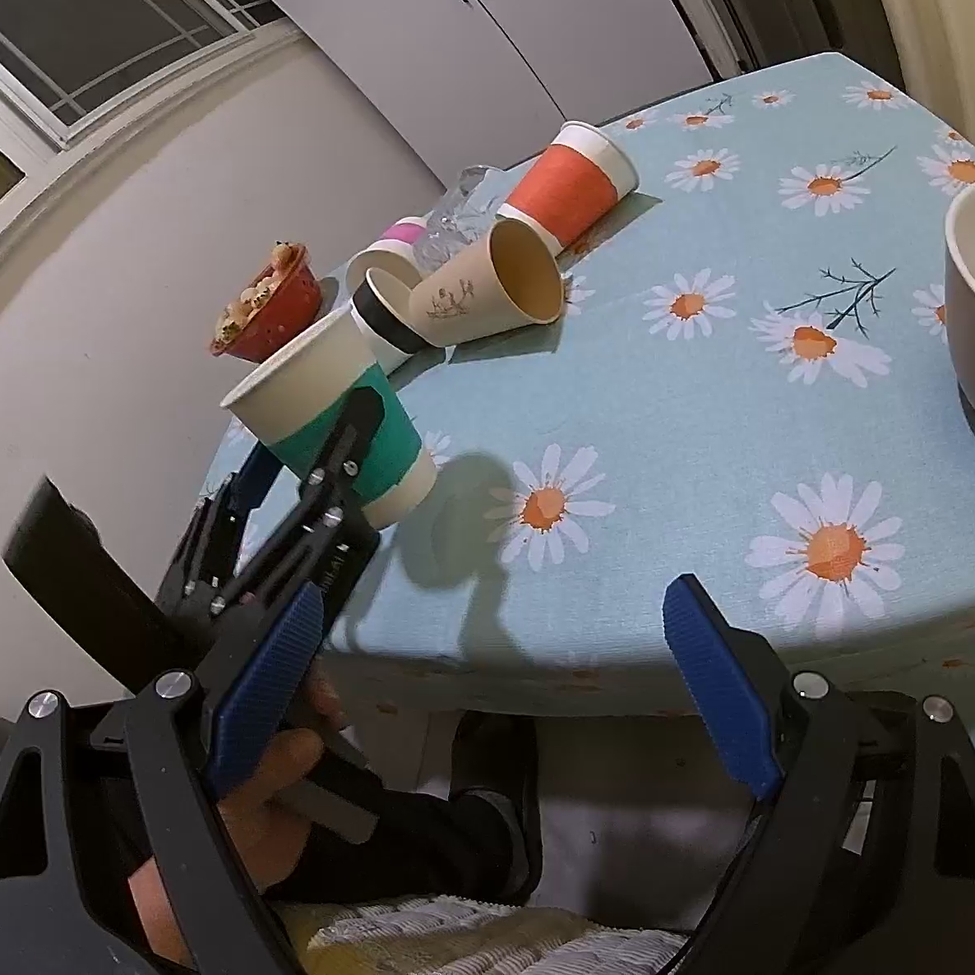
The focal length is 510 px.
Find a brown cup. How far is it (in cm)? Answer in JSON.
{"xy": [487, 271], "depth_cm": 27.2}
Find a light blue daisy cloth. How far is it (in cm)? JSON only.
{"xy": [739, 405], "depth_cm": 20.2}
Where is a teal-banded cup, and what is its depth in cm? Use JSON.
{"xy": [291, 401], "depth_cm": 18.9}
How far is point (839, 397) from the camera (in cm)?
17.2
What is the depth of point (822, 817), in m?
0.04
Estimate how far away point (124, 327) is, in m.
0.70
